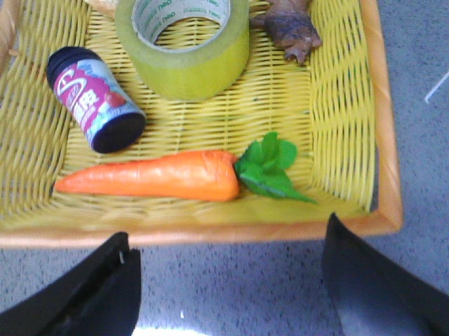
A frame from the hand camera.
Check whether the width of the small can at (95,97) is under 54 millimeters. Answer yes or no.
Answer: yes
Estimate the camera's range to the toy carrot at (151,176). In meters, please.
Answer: The camera is 0.253 meters from the toy carrot at (151,176).
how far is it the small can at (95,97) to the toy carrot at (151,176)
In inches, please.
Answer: ~2.9 inches
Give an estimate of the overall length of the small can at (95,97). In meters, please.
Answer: It's about 0.092 meters long.
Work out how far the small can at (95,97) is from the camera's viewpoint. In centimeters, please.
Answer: It's about 26.1 centimeters away.
